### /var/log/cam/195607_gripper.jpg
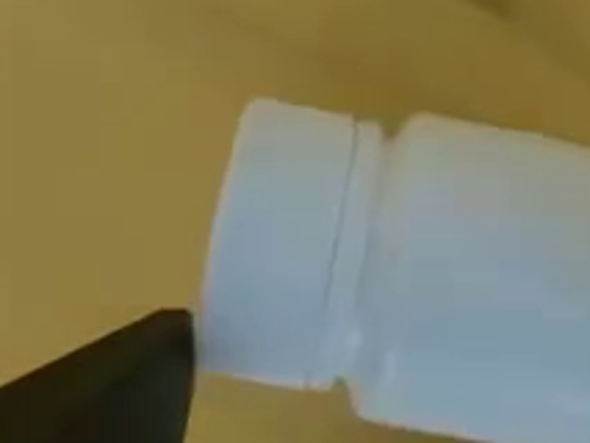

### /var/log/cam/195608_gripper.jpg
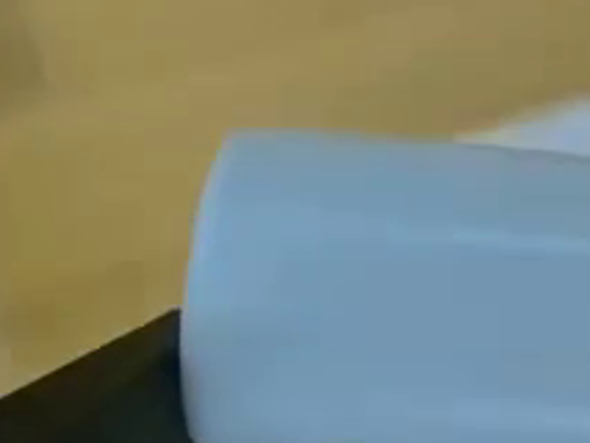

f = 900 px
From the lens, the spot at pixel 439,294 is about 0.090 m away.
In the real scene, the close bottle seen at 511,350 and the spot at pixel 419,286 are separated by 0.011 m, point to point.
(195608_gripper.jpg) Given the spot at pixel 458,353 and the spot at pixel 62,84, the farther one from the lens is the spot at pixel 62,84.
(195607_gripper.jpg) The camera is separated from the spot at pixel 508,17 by 0.128 m.
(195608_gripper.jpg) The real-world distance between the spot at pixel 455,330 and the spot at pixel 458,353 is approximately 0.002 m.
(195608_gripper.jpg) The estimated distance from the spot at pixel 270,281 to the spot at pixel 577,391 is 0.033 m.
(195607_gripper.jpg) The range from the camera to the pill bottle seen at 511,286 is 0.098 m.
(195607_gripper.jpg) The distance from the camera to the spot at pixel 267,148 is 0.108 m.
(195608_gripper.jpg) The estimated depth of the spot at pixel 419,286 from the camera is 0.091 m.
